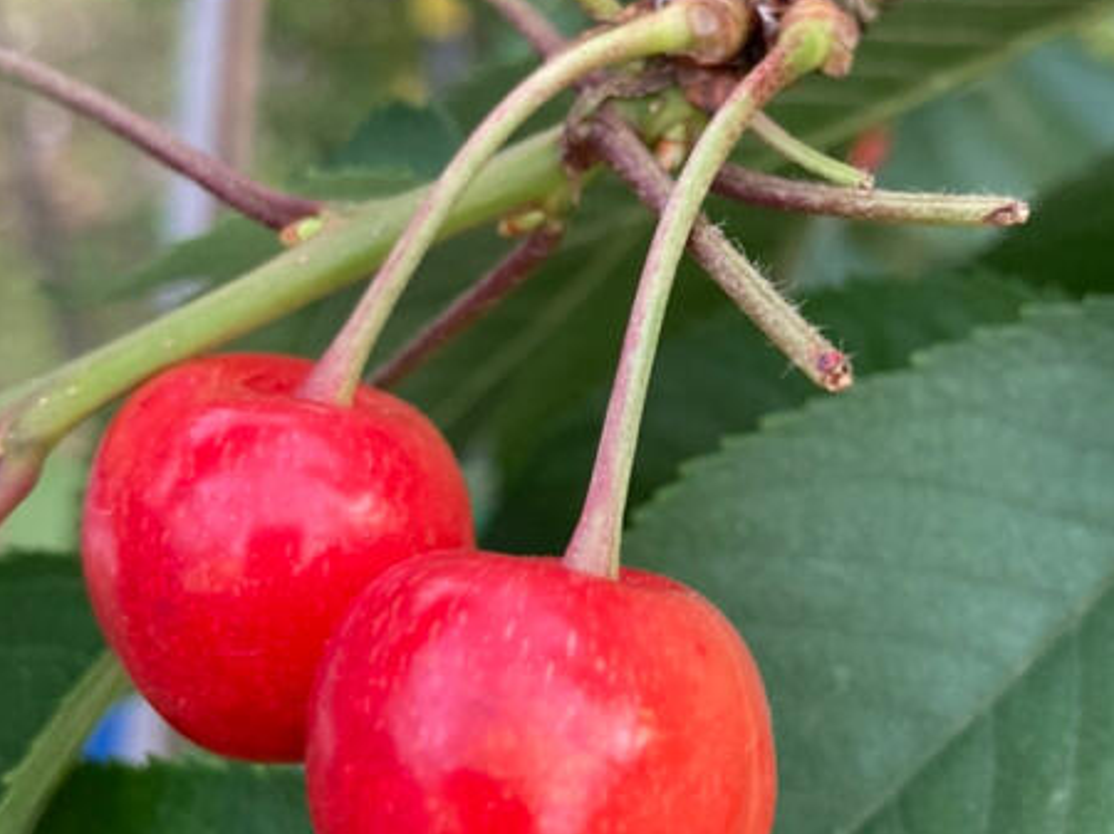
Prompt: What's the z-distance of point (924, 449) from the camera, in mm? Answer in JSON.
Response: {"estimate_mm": 190}

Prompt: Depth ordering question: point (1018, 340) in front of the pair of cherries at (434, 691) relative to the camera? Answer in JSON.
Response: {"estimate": false}

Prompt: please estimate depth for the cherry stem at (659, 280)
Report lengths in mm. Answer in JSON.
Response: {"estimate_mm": 152}

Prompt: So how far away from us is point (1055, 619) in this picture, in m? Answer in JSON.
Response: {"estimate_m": 0.181}

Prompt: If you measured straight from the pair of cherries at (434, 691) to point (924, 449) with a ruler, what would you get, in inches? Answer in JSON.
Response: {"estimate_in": 2.2}

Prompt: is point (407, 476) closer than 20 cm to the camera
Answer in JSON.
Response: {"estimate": true}

